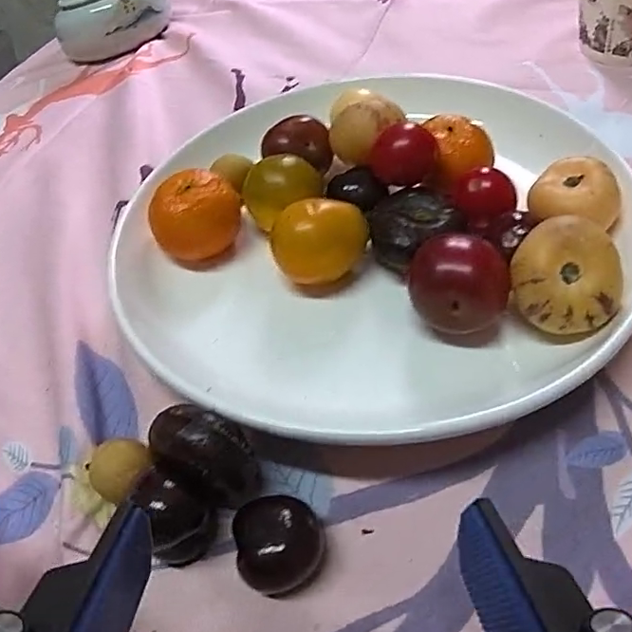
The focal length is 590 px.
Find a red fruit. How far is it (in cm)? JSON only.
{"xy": [460, 280], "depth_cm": 21.3}
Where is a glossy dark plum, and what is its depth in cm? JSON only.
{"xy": [281, 541], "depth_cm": 17.9}
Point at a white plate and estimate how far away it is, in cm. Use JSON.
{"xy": [344, 365], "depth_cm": 23.6}
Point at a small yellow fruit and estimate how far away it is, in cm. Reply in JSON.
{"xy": [118, 460], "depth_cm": 20.8}
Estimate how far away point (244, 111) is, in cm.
33.1
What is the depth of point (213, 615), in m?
0.186
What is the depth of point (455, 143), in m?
0.268
